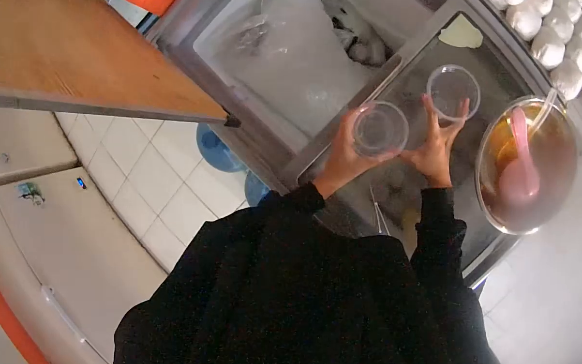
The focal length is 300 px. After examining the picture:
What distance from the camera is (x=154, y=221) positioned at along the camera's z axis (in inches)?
62.91

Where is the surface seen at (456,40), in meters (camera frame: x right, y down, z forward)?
(0.308, -0.255, 0.446)

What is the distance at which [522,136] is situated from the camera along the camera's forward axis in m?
0.405

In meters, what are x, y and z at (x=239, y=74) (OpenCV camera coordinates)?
(-0.124, -0.250, 0.664)

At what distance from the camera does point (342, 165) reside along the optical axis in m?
0.458

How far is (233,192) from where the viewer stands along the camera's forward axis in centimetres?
160.2

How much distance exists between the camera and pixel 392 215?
88.2cm

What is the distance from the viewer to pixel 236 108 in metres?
0.578

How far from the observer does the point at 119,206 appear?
1635mm

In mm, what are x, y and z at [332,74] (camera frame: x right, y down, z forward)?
(109, -280, 742)

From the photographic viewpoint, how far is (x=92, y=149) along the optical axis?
63.28 inches

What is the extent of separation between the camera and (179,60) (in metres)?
0.583
